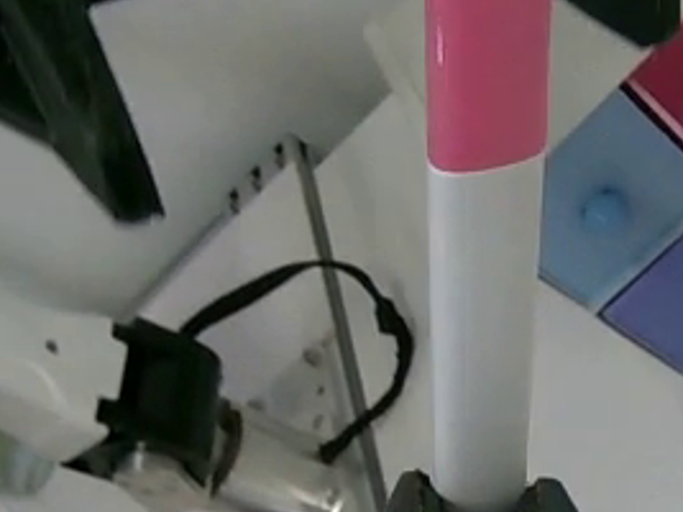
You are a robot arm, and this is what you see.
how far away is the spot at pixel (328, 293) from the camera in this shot About 72.0 centimetres.
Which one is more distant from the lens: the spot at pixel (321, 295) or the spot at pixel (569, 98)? The farther one is the spot at pixel (321, 295).
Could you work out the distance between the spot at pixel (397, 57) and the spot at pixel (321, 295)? ~28.3 centimetres
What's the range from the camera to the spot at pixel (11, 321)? The depth is 50.5 centimetres.
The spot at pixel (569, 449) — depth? Its depth is about 49.8 centimetres.
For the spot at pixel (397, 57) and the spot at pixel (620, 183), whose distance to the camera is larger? That's the spot at pixel (397, 57).
